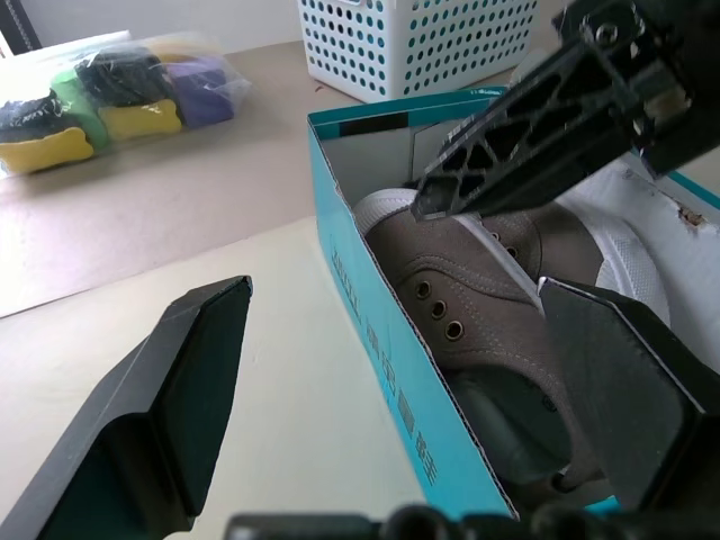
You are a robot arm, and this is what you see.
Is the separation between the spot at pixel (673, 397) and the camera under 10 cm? Yes
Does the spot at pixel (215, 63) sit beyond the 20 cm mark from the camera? Yes
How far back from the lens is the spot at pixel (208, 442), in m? Around 0.076 m
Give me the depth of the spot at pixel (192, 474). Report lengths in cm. Around 6.9 cm
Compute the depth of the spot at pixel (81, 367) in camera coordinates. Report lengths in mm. Around 227 mm
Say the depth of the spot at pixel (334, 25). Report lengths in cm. Around 41.9 cm
